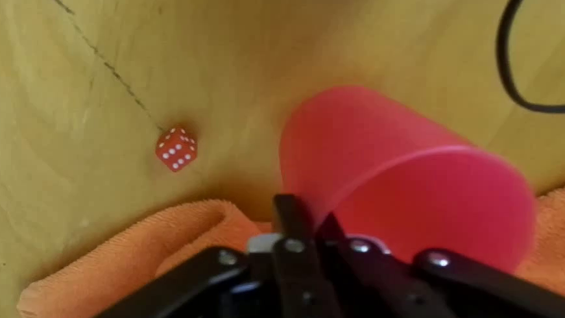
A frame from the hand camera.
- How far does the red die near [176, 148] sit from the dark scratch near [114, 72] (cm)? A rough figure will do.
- Looks like 5 cm.
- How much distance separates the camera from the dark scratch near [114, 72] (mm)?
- It's 223 mm away.
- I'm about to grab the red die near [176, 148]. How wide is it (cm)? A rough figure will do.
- About 2 cm, judging by the image.
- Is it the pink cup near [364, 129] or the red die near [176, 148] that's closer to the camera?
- Pretty sure it's the pink cup.
